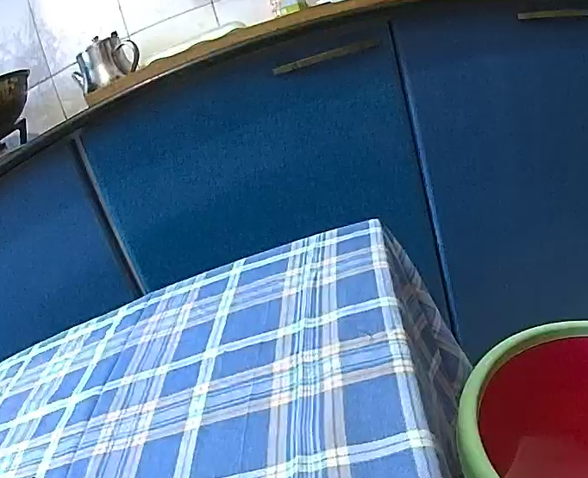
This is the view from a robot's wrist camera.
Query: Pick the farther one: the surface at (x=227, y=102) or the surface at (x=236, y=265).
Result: The surface at (x=227, y=102), it's more distant.
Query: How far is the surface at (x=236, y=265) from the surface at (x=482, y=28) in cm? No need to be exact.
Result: Approximately 52 centimeters.
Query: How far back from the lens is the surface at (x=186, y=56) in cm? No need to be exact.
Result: The depth is 69 centimeters.
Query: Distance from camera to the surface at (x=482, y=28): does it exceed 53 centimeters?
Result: yes
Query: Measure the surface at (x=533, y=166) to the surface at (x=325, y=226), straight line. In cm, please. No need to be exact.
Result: I'd say 36 centimeters.
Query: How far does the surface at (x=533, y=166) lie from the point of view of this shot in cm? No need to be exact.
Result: Somewhere near 83 centimeters.
